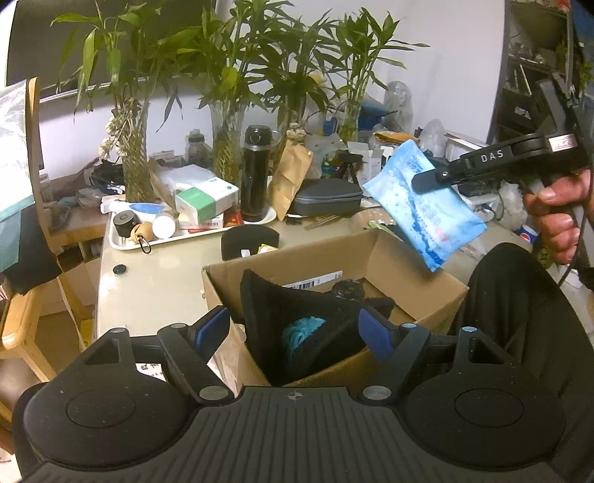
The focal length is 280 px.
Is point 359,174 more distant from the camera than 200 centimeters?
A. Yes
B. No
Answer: B
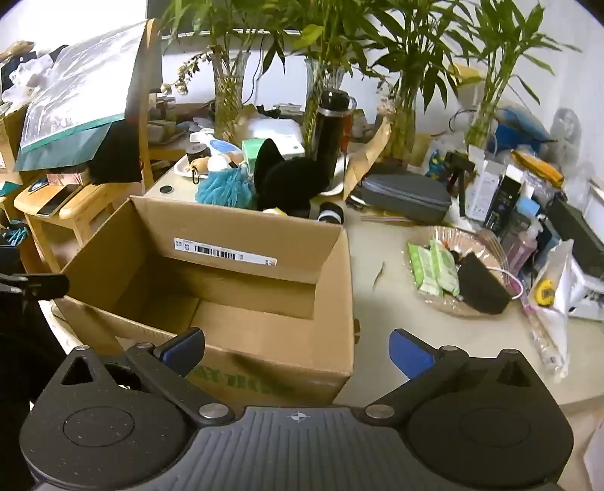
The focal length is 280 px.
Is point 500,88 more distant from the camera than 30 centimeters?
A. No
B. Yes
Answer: B
